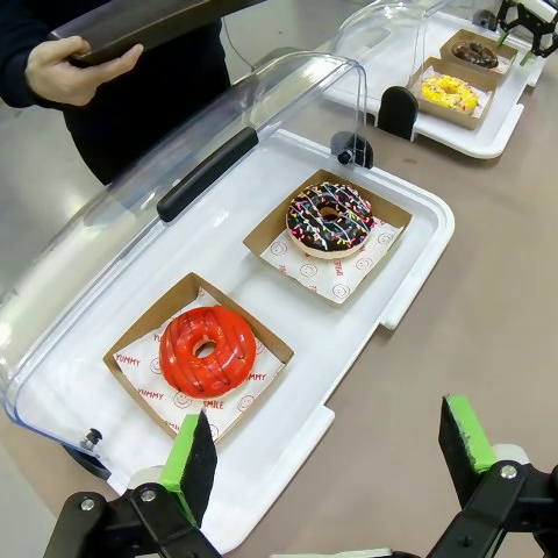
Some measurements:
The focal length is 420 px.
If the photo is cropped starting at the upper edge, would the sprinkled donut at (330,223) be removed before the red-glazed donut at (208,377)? yes
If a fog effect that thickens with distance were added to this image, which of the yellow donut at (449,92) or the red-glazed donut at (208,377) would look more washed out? the yellow donut
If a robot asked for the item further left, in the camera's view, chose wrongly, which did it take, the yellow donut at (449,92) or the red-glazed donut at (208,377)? the yellow donut
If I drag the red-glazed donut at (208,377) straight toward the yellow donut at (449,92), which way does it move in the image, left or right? right
